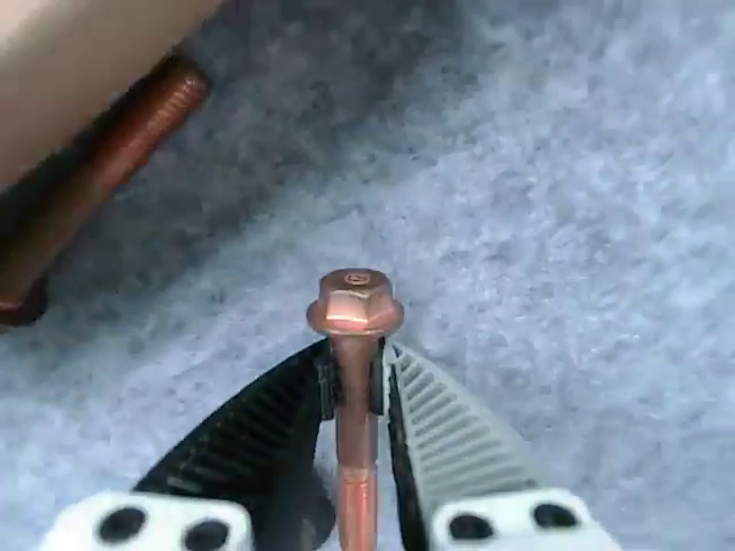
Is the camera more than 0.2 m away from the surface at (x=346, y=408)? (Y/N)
N.
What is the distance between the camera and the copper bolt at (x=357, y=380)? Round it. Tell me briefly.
Maybe 0.12 m.
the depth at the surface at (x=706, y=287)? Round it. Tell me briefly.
It's about 0.12 m away.
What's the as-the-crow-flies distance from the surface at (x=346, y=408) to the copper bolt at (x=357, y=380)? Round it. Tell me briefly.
My estimate is 0.01 m.
